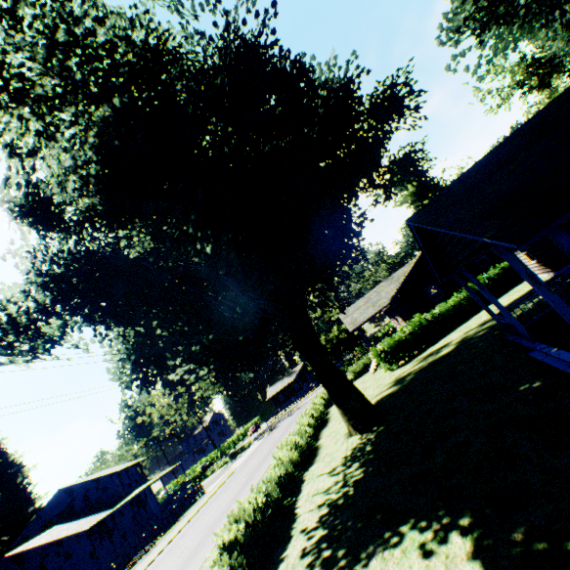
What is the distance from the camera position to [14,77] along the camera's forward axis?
8375mm

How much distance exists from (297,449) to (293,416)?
95.7 feet

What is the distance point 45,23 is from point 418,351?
90.5 ft

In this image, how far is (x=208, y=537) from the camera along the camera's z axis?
17658 mm

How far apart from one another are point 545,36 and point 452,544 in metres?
27.4

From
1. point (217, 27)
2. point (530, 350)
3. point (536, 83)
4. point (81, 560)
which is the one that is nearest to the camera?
point (530, 350)

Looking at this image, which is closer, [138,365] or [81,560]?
[138,365]

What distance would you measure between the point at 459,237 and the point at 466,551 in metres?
6.96

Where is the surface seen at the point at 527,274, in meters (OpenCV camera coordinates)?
(5.27, -0.25, 6.86)

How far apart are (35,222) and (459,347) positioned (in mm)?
20483

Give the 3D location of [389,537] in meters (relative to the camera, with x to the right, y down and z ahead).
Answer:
(2.33, 5.62, 7.20)

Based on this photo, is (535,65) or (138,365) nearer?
(138,365)

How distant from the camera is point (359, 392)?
54.6 feet

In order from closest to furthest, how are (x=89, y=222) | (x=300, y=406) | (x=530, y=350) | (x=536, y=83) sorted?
1. (x=89, y=222)
2. (x=530, y=350)
3. (x=536, y=83)
4. (x=300, y=406)

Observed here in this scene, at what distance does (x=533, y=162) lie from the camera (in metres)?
6.24

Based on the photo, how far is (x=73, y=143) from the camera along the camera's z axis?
1178 cm

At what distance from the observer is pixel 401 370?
928 inches

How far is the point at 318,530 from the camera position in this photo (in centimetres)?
976

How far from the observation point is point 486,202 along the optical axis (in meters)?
6.35

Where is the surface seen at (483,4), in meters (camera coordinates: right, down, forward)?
(10.88, -15.42, 16.80)

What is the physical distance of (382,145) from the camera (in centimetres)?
1939

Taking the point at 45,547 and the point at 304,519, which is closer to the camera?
the point at 304,519

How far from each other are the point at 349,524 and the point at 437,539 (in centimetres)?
336
